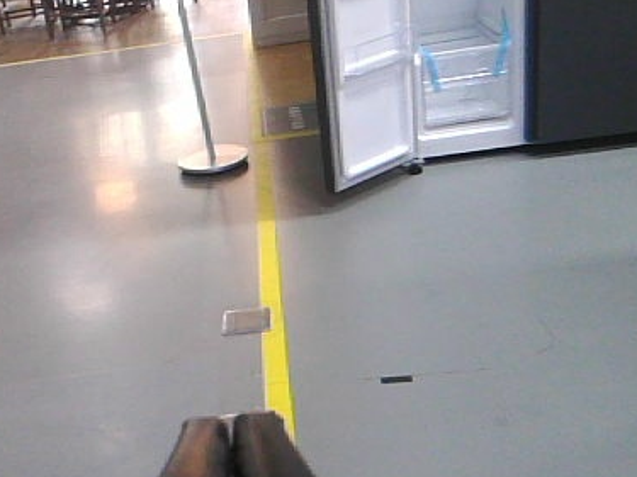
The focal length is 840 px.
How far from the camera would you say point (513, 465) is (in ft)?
4.80

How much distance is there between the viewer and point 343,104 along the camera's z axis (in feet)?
8.22

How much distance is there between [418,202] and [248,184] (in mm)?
637

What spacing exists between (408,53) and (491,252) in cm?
73.7

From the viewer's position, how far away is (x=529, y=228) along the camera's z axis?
2328 mm

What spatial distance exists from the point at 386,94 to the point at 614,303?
101.0 cm

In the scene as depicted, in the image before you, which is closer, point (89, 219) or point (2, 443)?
point (2, 443)

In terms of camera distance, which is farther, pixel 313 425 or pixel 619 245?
pixel 619 245

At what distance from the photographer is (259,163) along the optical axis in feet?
10.15

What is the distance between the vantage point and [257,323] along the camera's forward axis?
199.8cm

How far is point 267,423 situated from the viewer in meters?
0.11

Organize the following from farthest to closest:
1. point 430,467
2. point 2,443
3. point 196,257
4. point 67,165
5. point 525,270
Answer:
point 67,165 > point 196,257 > point 525,270 > point 2,443 > point 430,467

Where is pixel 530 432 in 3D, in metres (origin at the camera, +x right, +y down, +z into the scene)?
(0.375, 0.346, 1.541)

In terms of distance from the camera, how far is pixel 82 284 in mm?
2313

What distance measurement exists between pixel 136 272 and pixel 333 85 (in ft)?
2.57

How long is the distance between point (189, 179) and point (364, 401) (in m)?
1.58

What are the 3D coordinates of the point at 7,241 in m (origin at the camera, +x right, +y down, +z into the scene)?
(-1.019, 0.010, 2.675)

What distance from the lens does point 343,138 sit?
100.24 inches

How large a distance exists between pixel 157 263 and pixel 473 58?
1234 millimetres

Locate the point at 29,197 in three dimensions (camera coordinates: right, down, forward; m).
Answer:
(-1.079, -0.154, 3.058)

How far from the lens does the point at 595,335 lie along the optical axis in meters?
1.81

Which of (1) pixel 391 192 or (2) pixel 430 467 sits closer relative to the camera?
(2) pixel 430 467

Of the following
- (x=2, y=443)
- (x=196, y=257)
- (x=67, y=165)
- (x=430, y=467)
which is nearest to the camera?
(x=430, y=467)
